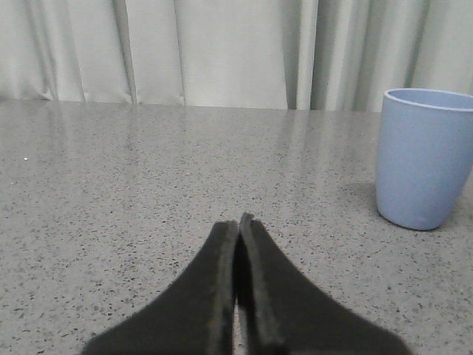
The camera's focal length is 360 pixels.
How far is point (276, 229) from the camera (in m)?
0.295
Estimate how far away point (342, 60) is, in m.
0.667
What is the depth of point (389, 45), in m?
0.663
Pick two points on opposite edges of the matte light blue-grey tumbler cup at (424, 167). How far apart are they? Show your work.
Real span ~ 12.1 cm
Endpoints: (420, 229), (430, 89)
Apparent span = sqrt((430 - 420)**2 + (229 - 89)**2) = 140 px
